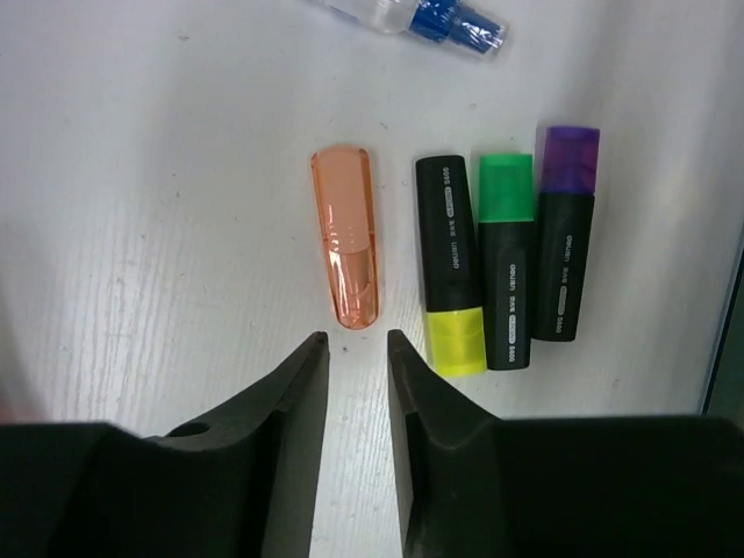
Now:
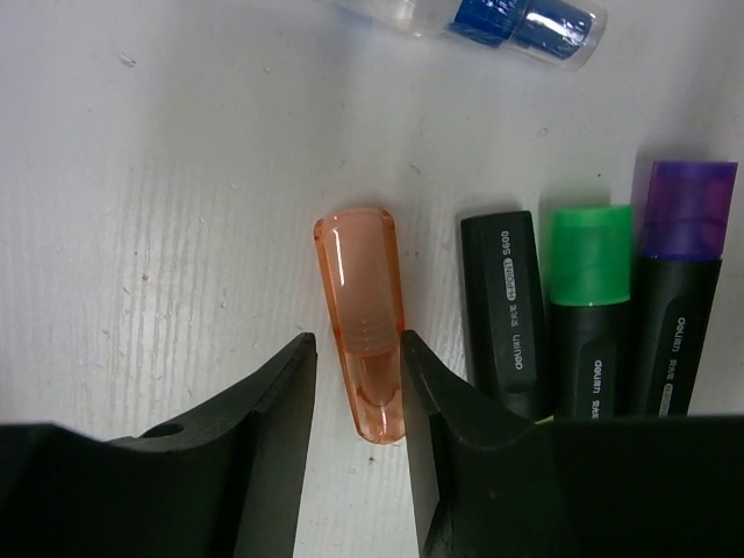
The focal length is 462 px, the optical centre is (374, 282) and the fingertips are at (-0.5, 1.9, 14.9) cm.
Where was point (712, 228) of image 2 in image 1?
[586, 173]
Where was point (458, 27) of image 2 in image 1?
[414, 26]
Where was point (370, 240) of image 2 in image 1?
[351, 170]
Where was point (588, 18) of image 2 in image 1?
[498, 27]
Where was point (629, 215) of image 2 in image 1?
[531, 160]
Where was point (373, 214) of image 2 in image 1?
[354, 151]
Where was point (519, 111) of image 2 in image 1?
[456, 89]
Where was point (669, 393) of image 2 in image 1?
[564, 293]
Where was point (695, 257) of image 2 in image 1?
[577, 191]
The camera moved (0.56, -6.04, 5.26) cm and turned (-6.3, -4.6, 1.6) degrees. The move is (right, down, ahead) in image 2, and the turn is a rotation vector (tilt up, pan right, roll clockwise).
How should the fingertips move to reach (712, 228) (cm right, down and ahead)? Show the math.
In image 1: (586, 173)
Lens distortion: small
Without the rotation = (586, 173) rotated by (6.3, 4.6, -1.6) degrees = (637, 105)
Parallax in y = 105 - 228 = -123 px
Pixels from centre = 105 - 282 = -177 px
Depth = (focal length * move down - pixels from centre * move ahead) / parallax = (462 * (-6.04) - (-177) * 5.26) / (-123) = (-2790.48 - (-931.02)) / (-123) = -1859.46 / (-123) = 15.1 cm
Right of the camera ≈ 11.2 cm
Down from the camera ≈ -1.8 cm
Offset = (right, down, depth) - fingertips = (11.2, -1.8, 15.1) - (-0.5, 1.9, 14.9) = (11.7, -3.7, 0.2) cm
If I closed now, would that point be between the fingertips? no
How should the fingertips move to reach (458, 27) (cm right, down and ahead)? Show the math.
In image 1: (414, 26)
Lens distortion: small
Without the rotation = (414, 26) rotated by (6.3, 4.6, -1.6) degrees = (447, -50)
Parallax in y = -50 - 27 = -77 px
Pixels from centre = -50 - 282 = -332 px
Depth = (focal length * move down - pixels from centre * move ahead) / parallax = (462 * (-6.04) - (-332) * 5.26) / (-77) = (-2790.48 - (-1746.32)) / (-77) = -1044.16 / (-77) = 13.6 cm
Right of the camera ≈ 2.5 cm
Down from the camera ≈ -7.7 cm
Offset = (right, down, depth) - fingertips = (2.5, -7.7, 13.6) - (-0.5, 1.9, 14.9) = (3.0, -9.6, -1.3) cm
If I closed now, would that point be between the fingertips? no
